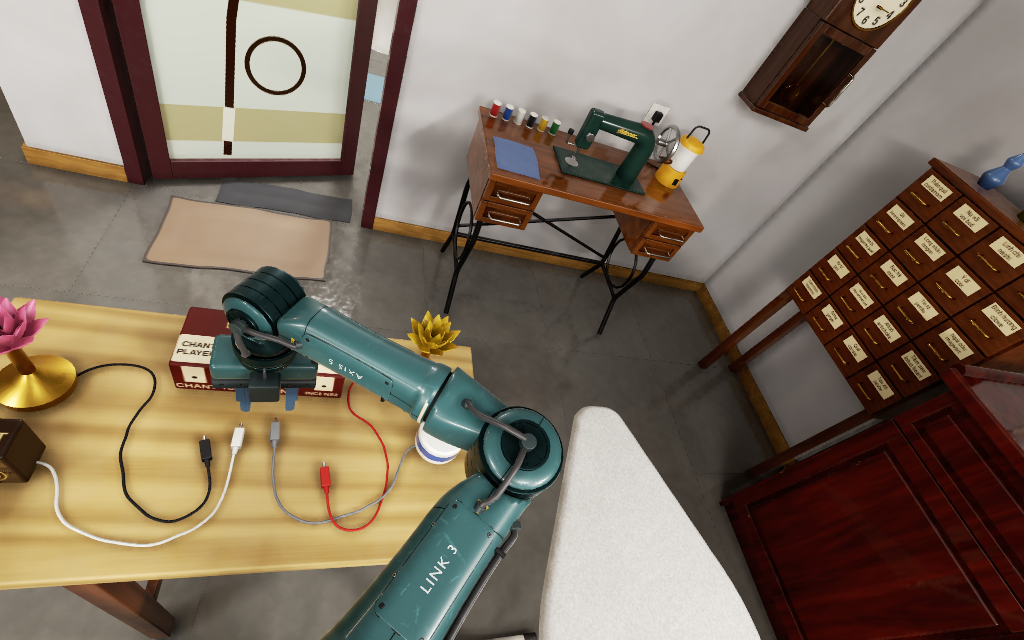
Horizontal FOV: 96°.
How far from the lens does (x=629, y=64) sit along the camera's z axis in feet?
5.797

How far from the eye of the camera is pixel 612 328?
95.26 inches

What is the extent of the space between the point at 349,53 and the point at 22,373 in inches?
69.98

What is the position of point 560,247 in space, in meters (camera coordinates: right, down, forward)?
(0.263, -0.394, 2.492)

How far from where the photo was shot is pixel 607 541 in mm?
723

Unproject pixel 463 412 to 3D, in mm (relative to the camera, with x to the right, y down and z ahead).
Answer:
(-47, 90, 447)

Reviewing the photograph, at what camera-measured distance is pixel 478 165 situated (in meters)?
1.692

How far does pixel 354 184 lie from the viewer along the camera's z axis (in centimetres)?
236.9

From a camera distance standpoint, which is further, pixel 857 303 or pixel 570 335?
pixel 570 335

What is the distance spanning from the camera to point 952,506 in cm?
124.2

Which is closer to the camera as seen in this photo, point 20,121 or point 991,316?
point 991,316

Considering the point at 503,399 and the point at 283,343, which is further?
the point at 503,399

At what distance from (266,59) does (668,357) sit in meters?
2.258

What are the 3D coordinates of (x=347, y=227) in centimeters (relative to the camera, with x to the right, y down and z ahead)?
(-77.5, -43.6, 216.3)

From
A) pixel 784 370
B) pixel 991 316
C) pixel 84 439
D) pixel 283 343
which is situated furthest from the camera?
pixel 784 370

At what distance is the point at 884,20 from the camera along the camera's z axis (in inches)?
64.29

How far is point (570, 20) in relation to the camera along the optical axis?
161.9cm

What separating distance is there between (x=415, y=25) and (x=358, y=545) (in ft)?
5.294

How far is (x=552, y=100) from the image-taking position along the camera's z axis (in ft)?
6.034

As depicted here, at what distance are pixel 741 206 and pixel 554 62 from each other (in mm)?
1320

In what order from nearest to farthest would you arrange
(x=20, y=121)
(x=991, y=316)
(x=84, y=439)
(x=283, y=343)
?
(x=283, y=343) → (x=84, y=439) → (x=991, y=316) → (x=20, y=121)

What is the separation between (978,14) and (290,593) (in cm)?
311.1

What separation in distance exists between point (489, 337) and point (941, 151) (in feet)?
6.459
